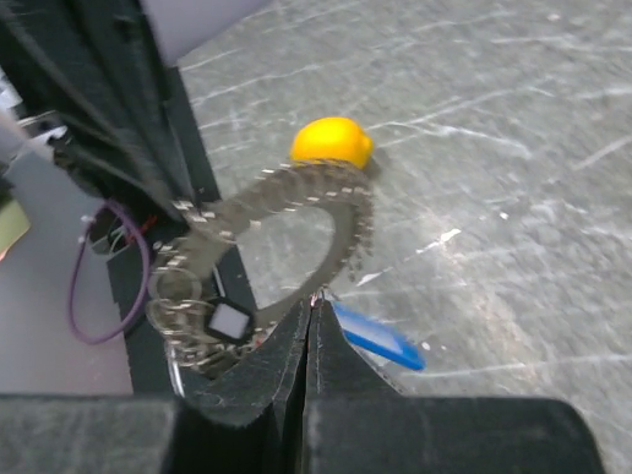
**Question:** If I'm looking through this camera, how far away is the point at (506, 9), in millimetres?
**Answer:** 564

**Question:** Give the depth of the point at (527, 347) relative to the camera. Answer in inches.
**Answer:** 15.1

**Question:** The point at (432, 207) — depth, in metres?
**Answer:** 0.476

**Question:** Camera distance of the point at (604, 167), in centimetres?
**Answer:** 43.0

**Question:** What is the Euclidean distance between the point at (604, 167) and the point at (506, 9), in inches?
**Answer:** 9.7

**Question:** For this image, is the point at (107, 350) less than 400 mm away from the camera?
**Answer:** nope

